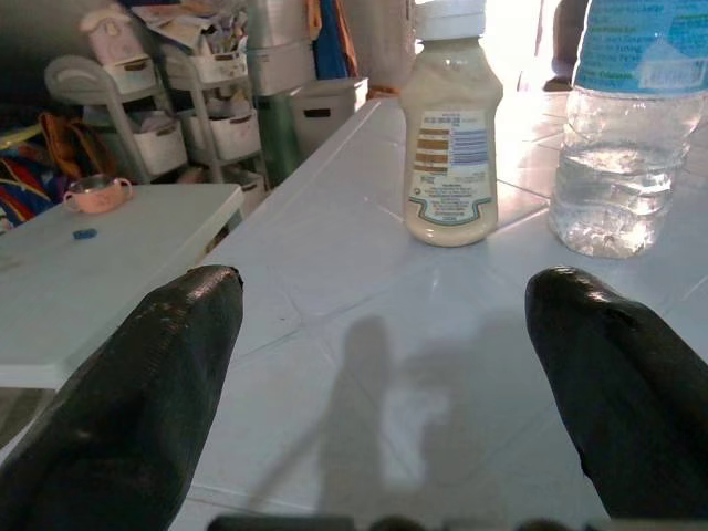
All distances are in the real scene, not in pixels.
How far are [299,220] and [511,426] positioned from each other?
23.4 cm

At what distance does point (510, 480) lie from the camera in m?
0.150

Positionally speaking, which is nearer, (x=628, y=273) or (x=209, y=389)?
(x=209, y=389)

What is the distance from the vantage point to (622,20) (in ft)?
0.691

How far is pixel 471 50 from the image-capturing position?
0.788 feet

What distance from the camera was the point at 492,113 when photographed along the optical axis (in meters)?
0.256

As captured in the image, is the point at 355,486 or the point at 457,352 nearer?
the point at 355,486

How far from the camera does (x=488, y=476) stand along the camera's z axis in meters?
0.153

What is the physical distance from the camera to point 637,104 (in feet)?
0.724

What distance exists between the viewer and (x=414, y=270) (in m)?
0.273

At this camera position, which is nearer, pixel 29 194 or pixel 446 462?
pixel 446 462

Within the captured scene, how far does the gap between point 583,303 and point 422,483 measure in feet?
0.332

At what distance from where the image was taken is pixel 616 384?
0.069 meters

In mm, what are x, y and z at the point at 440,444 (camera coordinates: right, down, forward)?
(31, 66, 165)

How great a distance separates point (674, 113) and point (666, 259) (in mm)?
83

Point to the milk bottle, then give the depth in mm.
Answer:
(448, 126), 254 mm

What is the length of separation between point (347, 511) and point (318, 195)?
11.58 inches

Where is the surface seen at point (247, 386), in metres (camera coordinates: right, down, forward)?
(-0.048, 0.055, 0.199)
